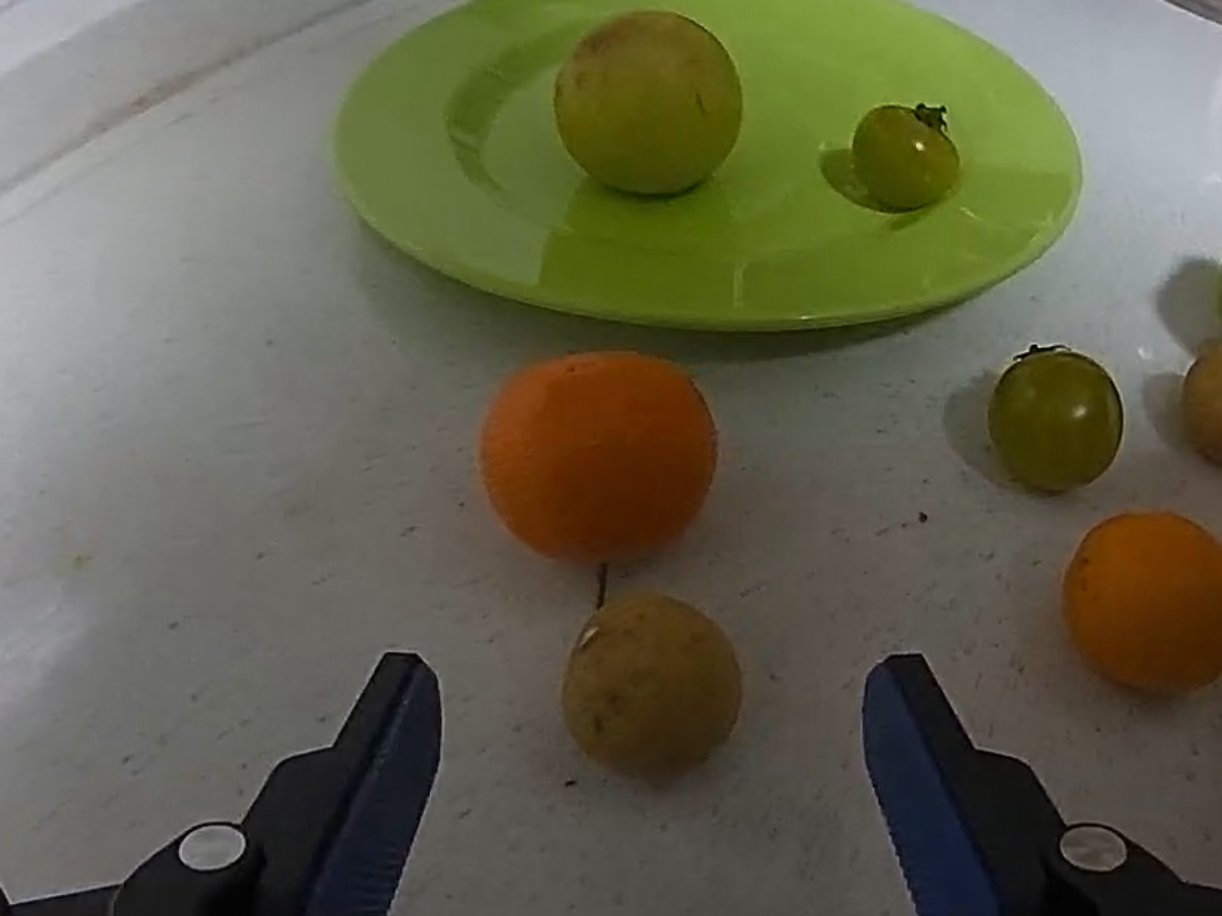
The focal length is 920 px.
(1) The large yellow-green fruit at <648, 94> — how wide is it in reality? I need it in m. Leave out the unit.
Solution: 0.048
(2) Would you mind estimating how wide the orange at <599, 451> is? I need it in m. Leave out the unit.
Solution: 0.040
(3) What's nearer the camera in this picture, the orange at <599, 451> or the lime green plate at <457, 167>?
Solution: orange
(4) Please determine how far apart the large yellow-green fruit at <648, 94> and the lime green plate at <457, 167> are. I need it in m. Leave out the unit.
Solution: 0.059
